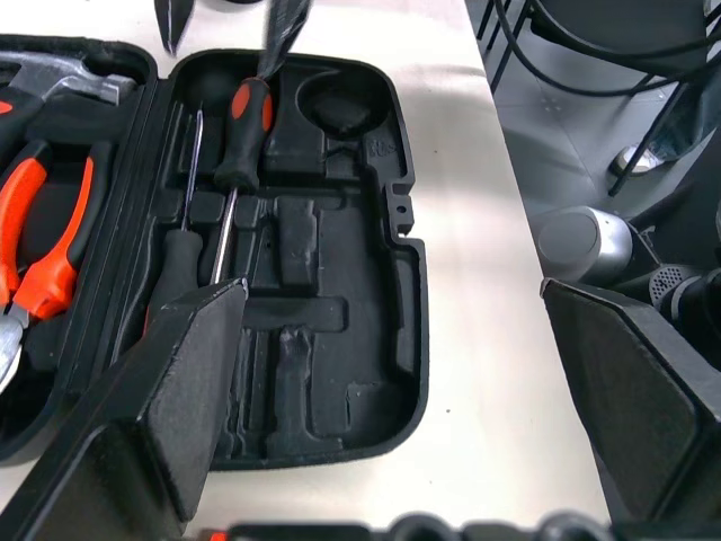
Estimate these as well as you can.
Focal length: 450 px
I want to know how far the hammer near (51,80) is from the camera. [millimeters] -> 248 mm
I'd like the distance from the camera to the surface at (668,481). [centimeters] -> 6.4 cm
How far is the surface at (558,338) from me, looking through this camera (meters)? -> 0.096 m
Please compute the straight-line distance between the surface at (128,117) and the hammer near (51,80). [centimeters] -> 5.3 cm
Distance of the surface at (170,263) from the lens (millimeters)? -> 204 mm
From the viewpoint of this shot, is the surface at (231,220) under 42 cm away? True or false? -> true
